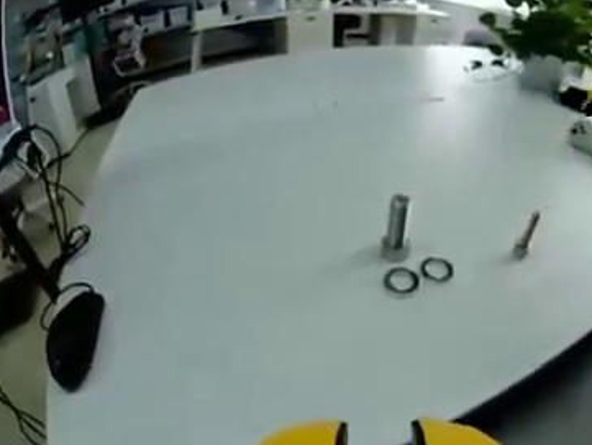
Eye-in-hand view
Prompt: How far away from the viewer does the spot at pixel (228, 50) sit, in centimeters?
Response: roughly 474.2cm

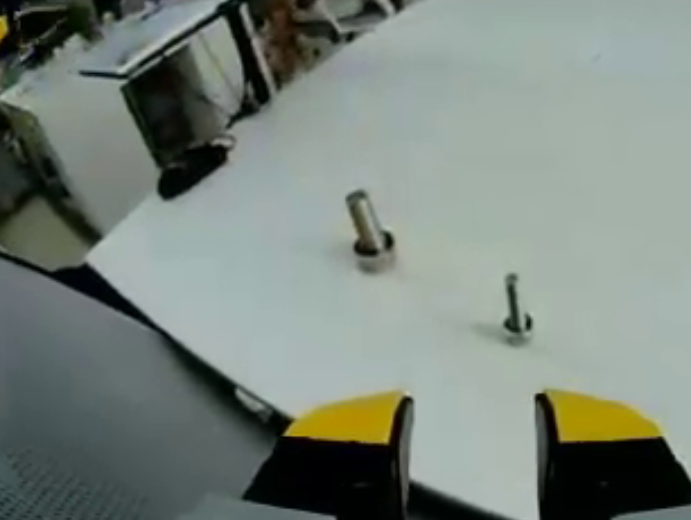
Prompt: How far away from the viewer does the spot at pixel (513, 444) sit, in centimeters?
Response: roughly 25.8cm

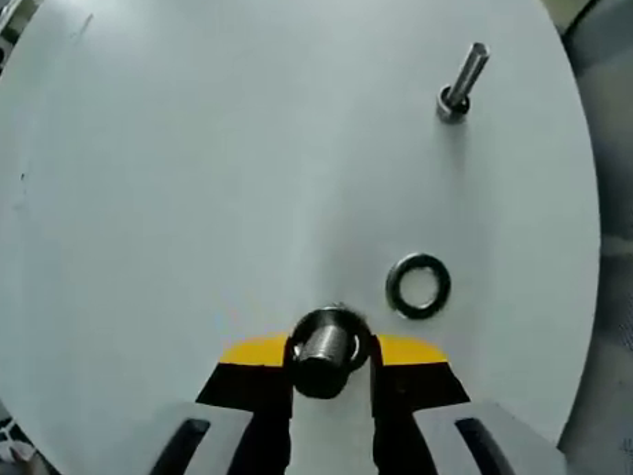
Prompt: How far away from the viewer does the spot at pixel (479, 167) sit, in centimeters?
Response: roughly 15.1cm

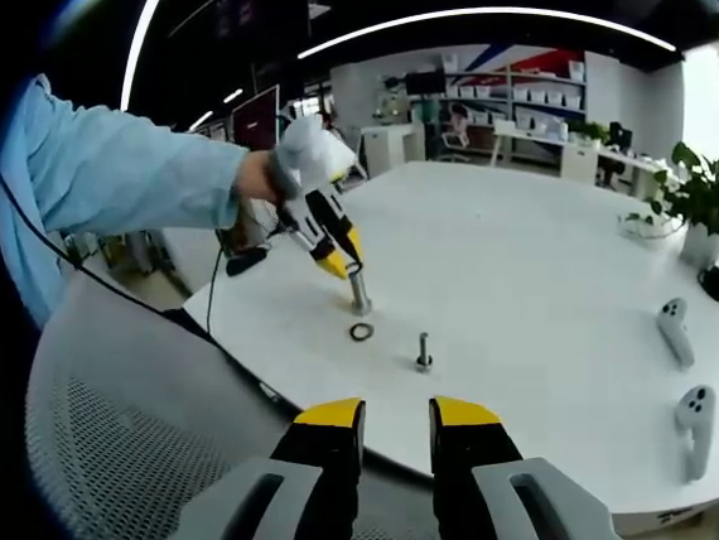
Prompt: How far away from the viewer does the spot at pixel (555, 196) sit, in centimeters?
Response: roughly 70.4cm

